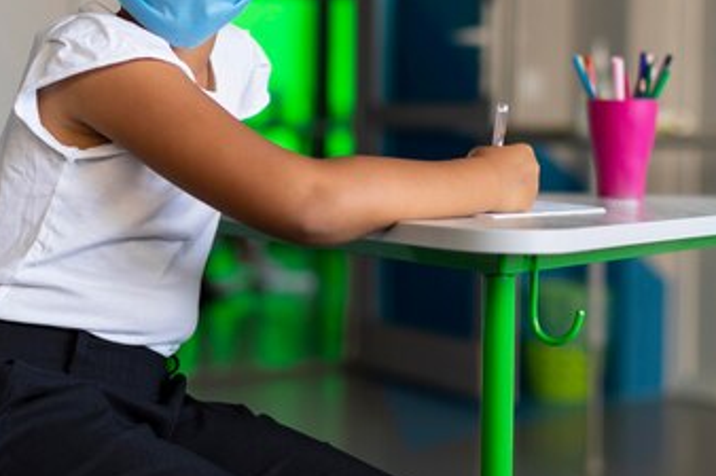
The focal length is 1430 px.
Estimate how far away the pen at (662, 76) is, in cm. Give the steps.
Edge pixels: (672, 54), (653, 99)
Physical span parallel to the image plane ≈ 6.5 cm
Span in the image = sqrt((672 - 653)^2 + (99 - 54)^2) = 49 px
Depth = focal length * physical span / span in the image = 1430 * 6.5 / 49 = 189.7 cm
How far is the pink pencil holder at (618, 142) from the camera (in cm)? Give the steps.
Edge pixels: (624, 99), (623, 199)
Physical span parallel to the image plane ≈ 13.1 cm
Span in the image = sqrt((624 - 623)^2 + (199 - 99)^2) = 100 px
Depth = focal length * physical span / span in the image = 1430 * 13.1 / 100 = 187.3 cm
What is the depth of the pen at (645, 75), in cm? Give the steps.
Edge pixels: (645, 50), (644, 99)
Physical span parallel to the image plane ≈ 6.6 cm
Span in the image = sqrt((645 - 644)^2 + (99 - 50)^2) = 49 px
Depth = focal length * physical span / span in the image = 1430 * 6.6 / 49 = 192.6 cm
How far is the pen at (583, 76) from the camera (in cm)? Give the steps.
Edge pixels: (575, 54), (593, 99)
Physical span parallel to the image plane ≈ 6.6 cm
Span in the image = sqrt((593 - 575)^2 + (99 - 54)^2) = 48 px
Depth = focal length * physical span / span in the image = 1430 * 6.6 / 48 = 196.6 cm
